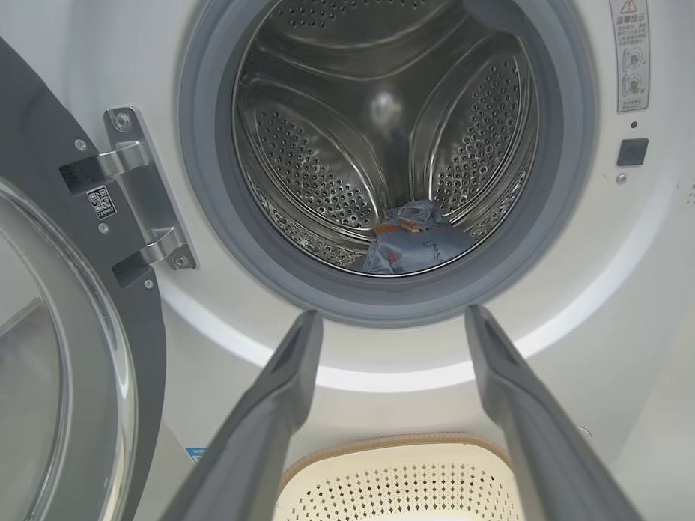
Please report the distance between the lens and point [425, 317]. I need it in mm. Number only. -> 365
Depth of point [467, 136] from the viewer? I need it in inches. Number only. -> 23.9
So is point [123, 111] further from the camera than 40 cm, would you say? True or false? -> false
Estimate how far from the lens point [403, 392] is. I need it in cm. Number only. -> 39.5
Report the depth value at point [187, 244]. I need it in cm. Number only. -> 34.8
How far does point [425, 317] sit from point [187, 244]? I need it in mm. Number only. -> 235
